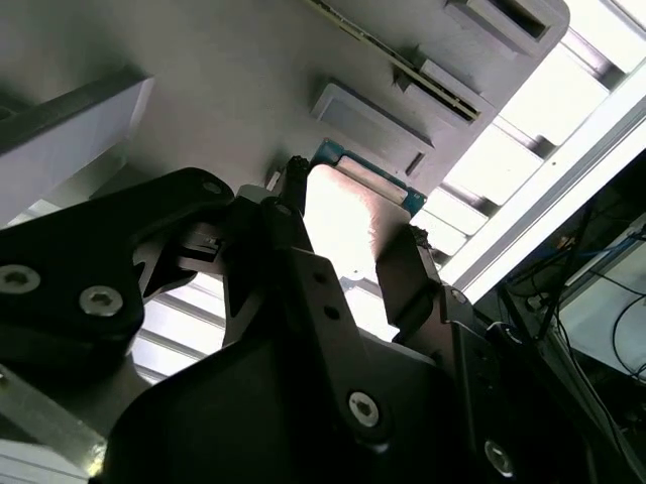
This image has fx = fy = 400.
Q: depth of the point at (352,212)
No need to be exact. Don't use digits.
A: One hundred forty-five millimetres
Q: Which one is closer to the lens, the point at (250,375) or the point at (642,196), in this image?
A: The point at (250,375)
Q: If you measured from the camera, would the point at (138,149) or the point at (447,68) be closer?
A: The point at (447,68)
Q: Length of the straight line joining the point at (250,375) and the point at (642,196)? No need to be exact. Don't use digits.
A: One thousand one hundred thirty-five millimetres
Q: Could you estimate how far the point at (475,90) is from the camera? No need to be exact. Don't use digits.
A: One hundred seventy-six millimetres
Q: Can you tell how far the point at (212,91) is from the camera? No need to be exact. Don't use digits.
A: One hundred eighty-one millimetres
